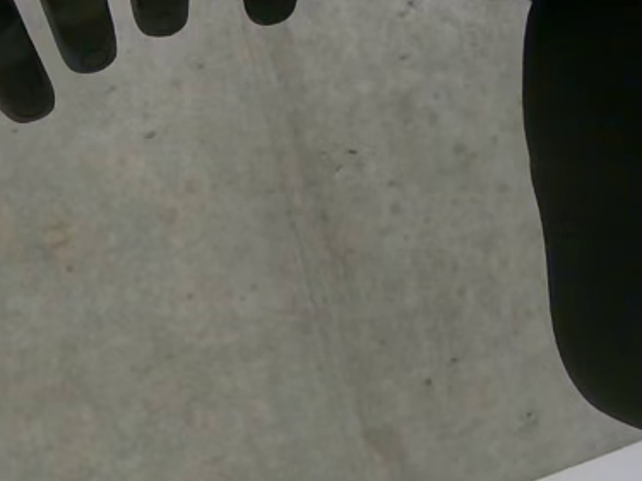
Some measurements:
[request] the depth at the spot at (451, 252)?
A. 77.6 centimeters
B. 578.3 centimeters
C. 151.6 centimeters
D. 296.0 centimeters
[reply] A
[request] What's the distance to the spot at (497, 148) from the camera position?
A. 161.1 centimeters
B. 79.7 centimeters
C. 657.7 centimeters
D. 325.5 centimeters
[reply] B
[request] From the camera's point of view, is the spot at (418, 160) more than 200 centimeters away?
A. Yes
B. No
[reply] B
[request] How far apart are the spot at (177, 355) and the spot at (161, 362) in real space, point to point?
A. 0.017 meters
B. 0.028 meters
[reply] A
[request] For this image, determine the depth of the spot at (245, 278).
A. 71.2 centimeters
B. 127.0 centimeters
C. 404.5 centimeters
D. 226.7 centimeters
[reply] A
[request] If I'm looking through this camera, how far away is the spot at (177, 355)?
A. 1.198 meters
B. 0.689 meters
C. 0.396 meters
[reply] B
